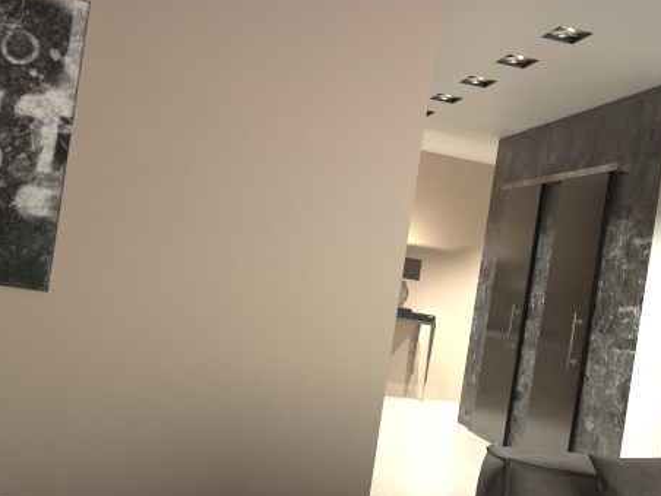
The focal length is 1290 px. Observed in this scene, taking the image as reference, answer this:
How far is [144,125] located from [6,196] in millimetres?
595

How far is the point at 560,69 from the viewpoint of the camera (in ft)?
24.8

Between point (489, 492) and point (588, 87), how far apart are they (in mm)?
4995

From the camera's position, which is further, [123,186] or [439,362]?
[439,362]

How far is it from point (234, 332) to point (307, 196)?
649 mm

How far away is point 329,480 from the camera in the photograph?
5619mm

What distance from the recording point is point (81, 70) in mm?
5518

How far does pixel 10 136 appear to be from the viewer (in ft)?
17.9

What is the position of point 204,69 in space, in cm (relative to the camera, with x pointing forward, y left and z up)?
(557, 50, 73)

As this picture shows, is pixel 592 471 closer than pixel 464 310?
Yes

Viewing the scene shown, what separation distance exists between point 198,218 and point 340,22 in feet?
3.35

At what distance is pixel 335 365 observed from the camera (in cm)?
563

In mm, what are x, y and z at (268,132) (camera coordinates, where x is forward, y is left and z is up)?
(5599, 246, 480)

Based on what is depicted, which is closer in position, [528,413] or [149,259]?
[149,259]

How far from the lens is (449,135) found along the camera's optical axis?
38.1 feet

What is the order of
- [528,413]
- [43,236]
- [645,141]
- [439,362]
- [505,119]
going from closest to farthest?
[43,236], [645,141], [528,413], [505,119], [439,362]

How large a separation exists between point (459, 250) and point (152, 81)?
8.08 metres

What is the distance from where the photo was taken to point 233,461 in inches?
219

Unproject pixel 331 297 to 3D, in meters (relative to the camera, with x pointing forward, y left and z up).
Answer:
(5.62, -0.01, -0.21)

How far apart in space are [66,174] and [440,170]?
8073 millimetres

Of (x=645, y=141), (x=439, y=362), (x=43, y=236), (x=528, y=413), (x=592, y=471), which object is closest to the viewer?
(x=592, y=471)

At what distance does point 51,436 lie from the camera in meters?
5.50

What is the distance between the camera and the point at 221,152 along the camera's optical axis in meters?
5.58
